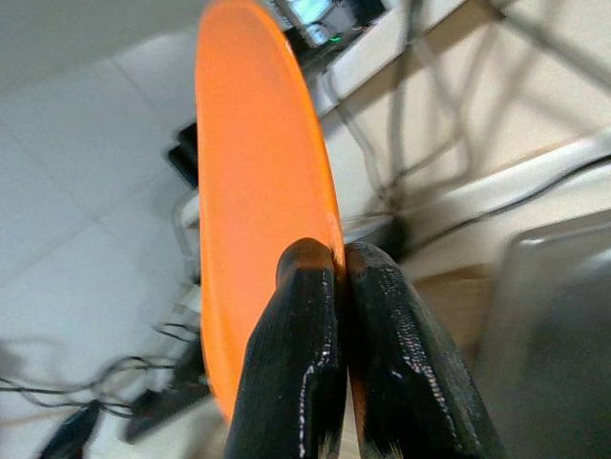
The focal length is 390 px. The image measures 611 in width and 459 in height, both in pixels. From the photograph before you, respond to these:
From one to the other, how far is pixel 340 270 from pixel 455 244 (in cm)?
37.7

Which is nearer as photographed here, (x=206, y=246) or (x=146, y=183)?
(x=206, y=246)

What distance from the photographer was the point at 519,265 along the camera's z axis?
32.7 centimetres

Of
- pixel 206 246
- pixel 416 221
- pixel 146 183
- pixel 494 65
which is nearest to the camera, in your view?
pixel 206 246

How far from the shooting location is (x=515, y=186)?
39.5 cm

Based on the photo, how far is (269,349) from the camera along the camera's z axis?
0.06 meters

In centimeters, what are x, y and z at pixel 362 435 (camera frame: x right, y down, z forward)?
(1.0, 3.6, 6.4)

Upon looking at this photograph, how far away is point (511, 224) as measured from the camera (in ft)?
1.25

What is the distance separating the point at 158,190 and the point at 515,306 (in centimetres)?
76.2

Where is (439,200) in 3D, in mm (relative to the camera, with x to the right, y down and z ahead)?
(166, -24, 463)

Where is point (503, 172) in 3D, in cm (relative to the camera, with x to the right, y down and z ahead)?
(21.2, -5.0, 40.2)

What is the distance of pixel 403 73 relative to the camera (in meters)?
0.39

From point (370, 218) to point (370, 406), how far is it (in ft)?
1.56

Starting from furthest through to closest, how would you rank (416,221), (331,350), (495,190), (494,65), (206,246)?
(416,221)
(495,190)
(494,65)
(206,246)
(331,350)

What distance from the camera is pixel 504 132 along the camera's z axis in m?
0.38

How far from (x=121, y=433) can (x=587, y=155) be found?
2.618ft

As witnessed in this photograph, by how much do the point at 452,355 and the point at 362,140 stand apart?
0.43 m

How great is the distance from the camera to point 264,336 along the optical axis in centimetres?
6.4

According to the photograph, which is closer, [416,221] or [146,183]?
[416,221]

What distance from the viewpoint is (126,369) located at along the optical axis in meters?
0.73

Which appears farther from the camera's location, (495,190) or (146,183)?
(146,183)

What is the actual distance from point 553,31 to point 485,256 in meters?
0.20

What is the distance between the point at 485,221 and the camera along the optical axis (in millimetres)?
415
